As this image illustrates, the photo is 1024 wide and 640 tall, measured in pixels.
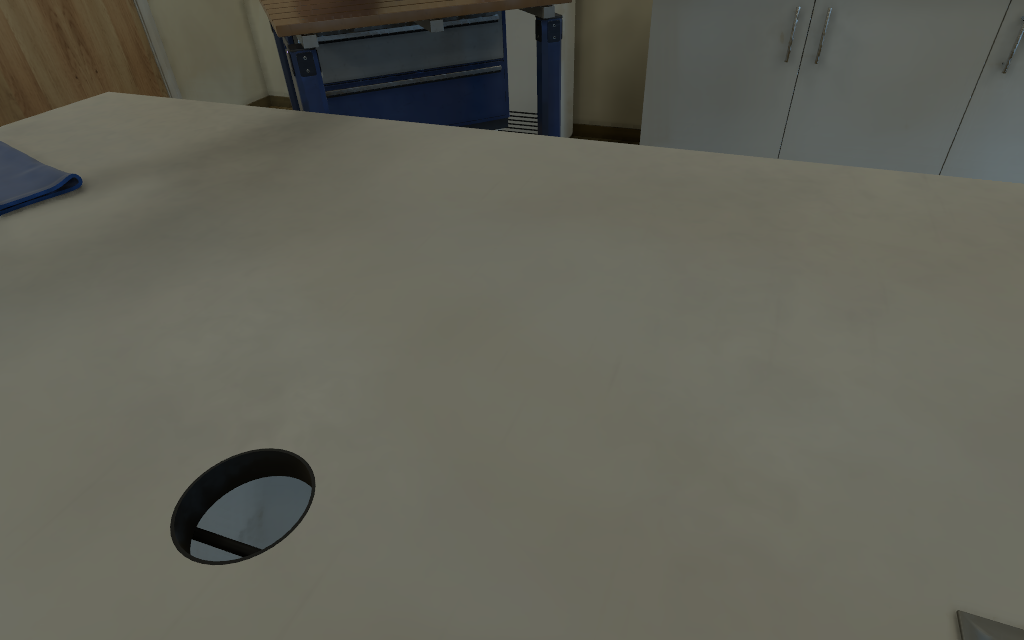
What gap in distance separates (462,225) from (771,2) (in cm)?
188.6

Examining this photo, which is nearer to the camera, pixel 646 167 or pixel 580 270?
pixel 580 270

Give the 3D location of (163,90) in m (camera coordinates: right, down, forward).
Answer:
(-1.714, -1.129, 2.922)

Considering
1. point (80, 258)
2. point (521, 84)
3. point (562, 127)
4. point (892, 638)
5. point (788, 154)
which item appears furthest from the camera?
point (562, 127)

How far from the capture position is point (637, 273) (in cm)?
54.0

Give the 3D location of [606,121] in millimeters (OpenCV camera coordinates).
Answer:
(457, -959, 2869)

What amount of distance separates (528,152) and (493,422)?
48.7cm

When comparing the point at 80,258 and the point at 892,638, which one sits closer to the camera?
the point at 892,638

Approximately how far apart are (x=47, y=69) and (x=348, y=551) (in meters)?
3.013

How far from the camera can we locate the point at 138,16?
8.983ft

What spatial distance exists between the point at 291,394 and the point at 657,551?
27.1cm

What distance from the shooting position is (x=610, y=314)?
492 millimetres

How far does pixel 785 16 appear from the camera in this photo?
1.981 meters

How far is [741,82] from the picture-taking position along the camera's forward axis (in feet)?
7.032

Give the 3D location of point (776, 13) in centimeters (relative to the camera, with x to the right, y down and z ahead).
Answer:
(88.4, -102.5, 198.6)

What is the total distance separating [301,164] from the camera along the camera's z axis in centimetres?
78.5

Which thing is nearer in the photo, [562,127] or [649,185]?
[649,185]

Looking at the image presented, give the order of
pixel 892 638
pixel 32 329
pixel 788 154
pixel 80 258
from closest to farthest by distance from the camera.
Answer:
pixel 892 638
pixel 32 329
pixel 80 258
pixel 788 154

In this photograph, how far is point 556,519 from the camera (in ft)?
1.106

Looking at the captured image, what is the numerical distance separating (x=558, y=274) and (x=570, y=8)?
2.374m

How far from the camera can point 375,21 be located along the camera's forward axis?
1.164 meters

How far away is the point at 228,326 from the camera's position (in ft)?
1.637

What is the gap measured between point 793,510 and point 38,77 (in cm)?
313.6
